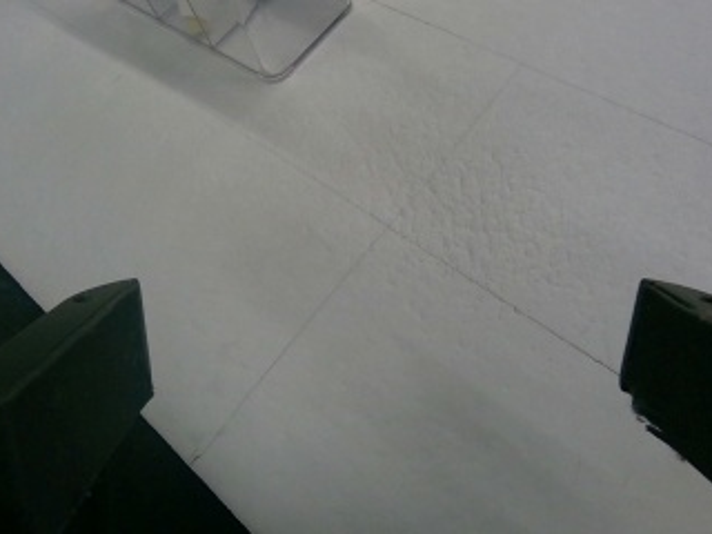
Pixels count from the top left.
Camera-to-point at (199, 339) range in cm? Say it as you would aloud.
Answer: eighteen centimetres
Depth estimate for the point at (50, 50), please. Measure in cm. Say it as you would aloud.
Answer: twenty-five centimetres
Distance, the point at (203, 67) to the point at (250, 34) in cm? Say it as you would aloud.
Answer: three centimetres
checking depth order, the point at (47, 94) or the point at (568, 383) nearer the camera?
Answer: the point at (568, 383)
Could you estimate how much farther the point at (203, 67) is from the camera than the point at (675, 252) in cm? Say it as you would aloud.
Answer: six centimetres
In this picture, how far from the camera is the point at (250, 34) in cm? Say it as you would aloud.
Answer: twenty-three centimetres
